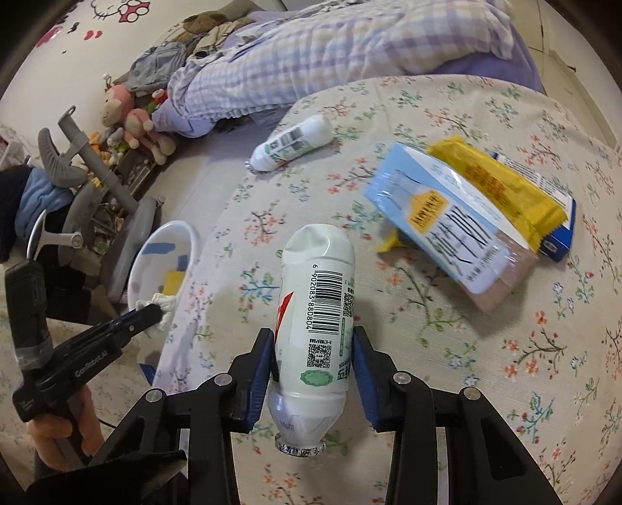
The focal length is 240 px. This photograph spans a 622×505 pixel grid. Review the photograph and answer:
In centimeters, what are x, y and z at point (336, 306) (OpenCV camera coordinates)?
(1.1, 1.4, 10.5)

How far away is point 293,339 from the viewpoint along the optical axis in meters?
0.103

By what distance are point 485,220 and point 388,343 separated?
101 mm

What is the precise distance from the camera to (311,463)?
13.7 cm

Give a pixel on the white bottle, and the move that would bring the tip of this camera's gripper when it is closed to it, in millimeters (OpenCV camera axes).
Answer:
(315, 330), offset (0, -12, -28)

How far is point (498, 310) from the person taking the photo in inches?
5.08

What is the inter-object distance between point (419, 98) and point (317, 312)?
304 mm

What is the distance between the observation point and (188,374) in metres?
0.211

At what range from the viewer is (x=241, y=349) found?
19.7cm

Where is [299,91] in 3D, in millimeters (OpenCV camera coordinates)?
(-31, -415, 428)

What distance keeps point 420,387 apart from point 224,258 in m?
0.233

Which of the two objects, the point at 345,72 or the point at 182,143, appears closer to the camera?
the point at 345,72

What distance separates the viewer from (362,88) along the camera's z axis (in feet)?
0.871

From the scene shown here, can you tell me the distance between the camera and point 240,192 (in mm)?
294

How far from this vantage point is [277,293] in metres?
0.205

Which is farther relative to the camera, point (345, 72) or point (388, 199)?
point (345, 72)

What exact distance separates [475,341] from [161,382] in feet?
1.058

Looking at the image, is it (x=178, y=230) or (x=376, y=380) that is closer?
(x=376, y=380)
